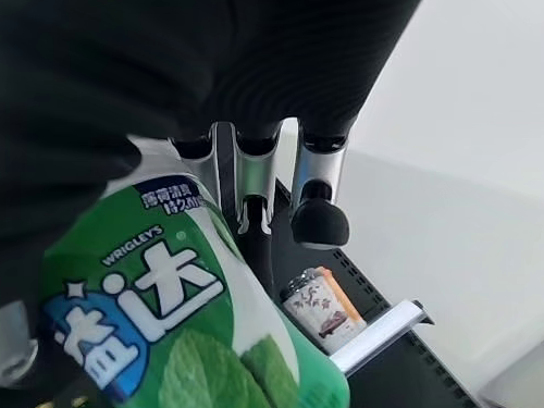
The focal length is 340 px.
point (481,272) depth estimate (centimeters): 71.6
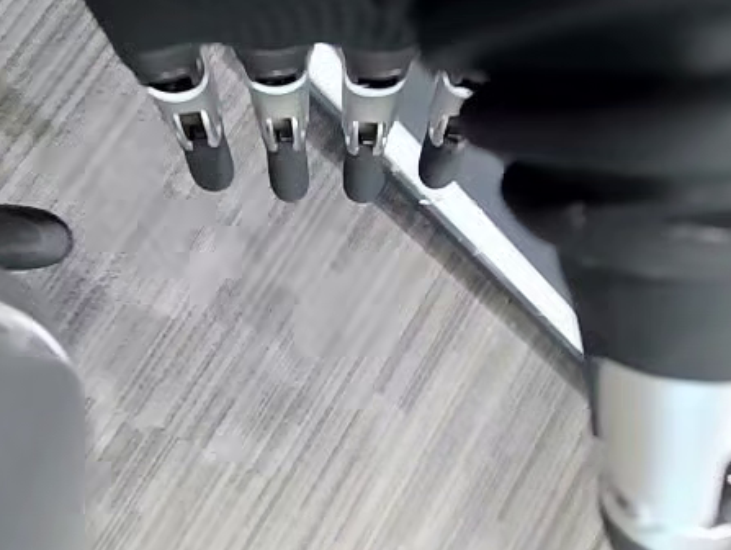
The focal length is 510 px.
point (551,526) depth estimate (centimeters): 109.8
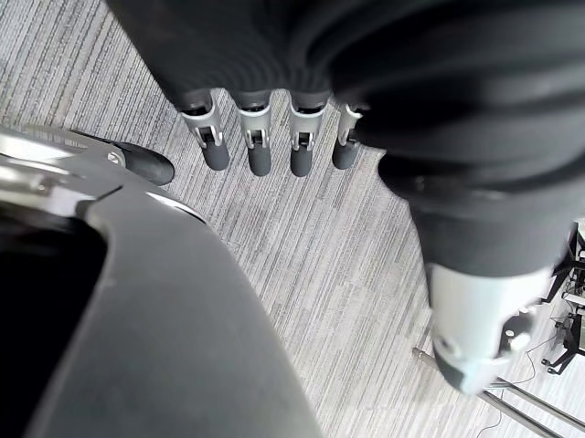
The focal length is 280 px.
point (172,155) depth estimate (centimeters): 55.1
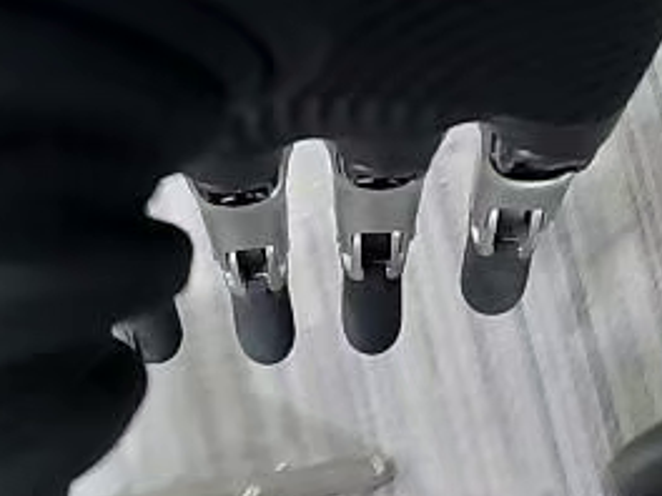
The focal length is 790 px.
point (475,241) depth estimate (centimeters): 18.1
